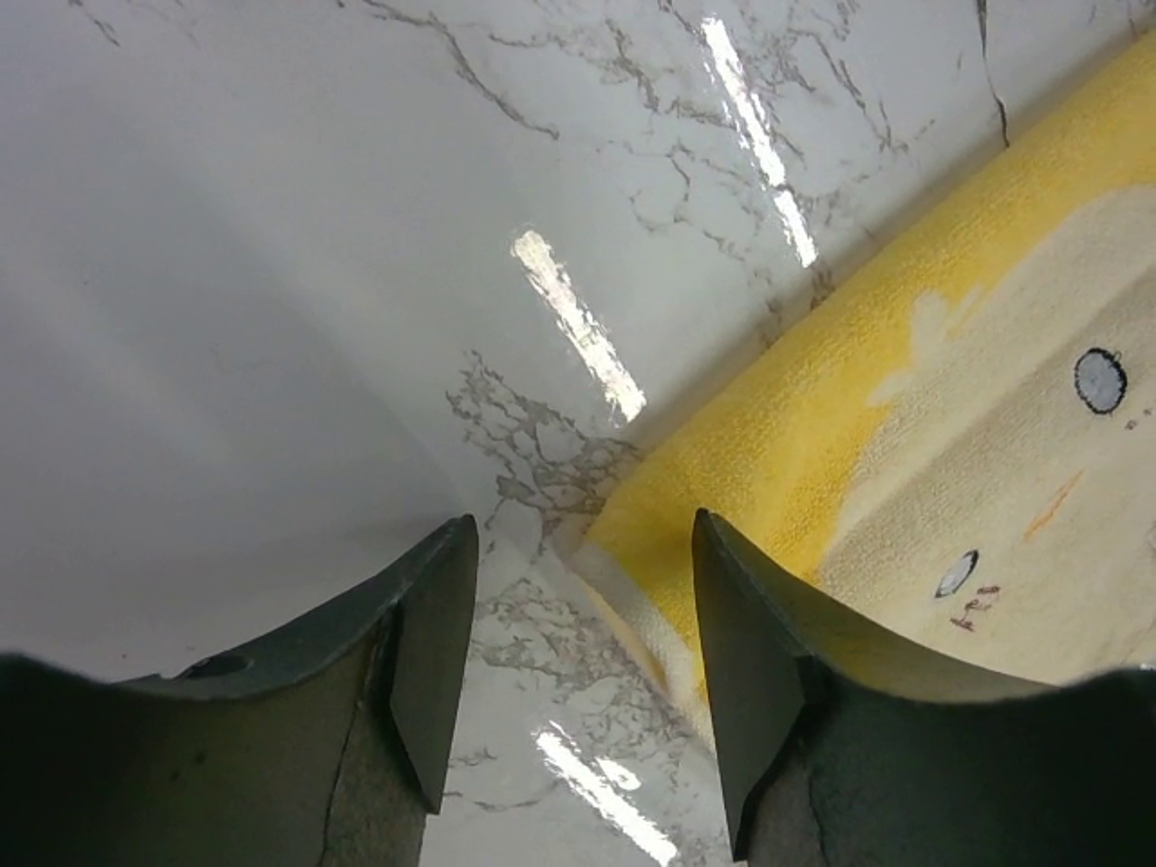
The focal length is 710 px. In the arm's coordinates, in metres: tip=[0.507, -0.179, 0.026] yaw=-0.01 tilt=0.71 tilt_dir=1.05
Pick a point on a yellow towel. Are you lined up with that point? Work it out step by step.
Yellow towel: at (936, 452)
Spot straight below the gripper: (559, 505)
Gap right in the image ≈ 0.111 m
Gap up in the image ≈ 0.000 m
Image right, in the arm's axes = (cos(yaw), sin(yaw)) = (cos(-0.01), sin(-0.01)) = (1.000, -0.010)
Image up, in the arm's axes = (-sin(yaw), cos(yaw)) = (0.010, 1.000)
Move = gap right × image right + gap up × image up = 0.111 × (1.000, -0.010) + 0.000 × (0.010, 1.000) = (0.111, -0.001) m
New position = tip + move = (0.507, -0.179) + (0.111, -0.001) = (0.618, -0.180) m
Distance to move = √(0.111² + (-0.001)²) = 0.111 m
Lined up (within 0.02 m)? 0.111 ≥ 0.02, so no
